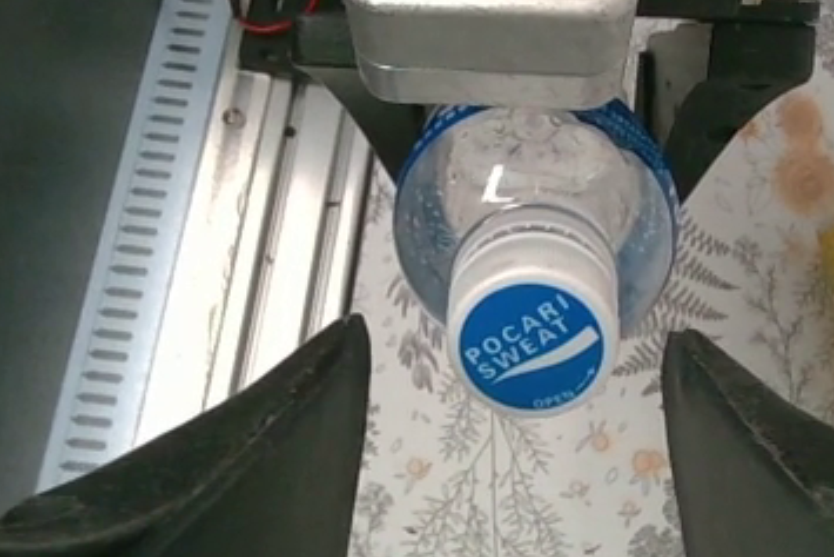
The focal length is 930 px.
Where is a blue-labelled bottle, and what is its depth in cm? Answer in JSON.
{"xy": [534, 215], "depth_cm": 17.1}
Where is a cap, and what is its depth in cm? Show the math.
Location: (534, 320)
Endpoints: (533, 207), (533, 414)
Span in the image = 414 - 207 = 207 px
True span ~ 3.7 cm
Distance from the camera = focal length * true span / span in the image = 930 * 3.7 / 207 = 16.6 cm
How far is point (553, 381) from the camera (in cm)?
15.9
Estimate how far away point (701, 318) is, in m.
0.51
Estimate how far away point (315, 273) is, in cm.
49.3
